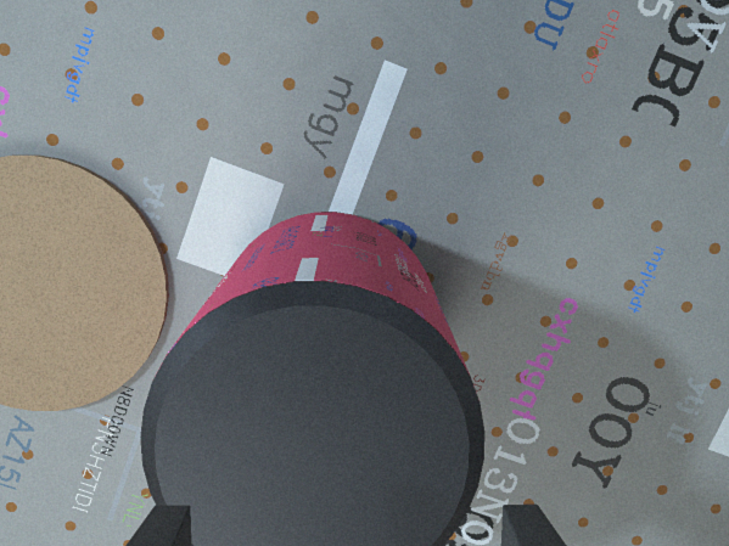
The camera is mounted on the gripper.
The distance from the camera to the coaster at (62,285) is 26.1 centimeters.
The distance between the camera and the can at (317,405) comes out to 15.9 centimeters.
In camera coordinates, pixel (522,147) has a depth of 25.7 centimeters.
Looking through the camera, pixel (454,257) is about 26.5 centimeters away.
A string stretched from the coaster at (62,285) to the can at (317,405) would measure 14.0 centimeters.
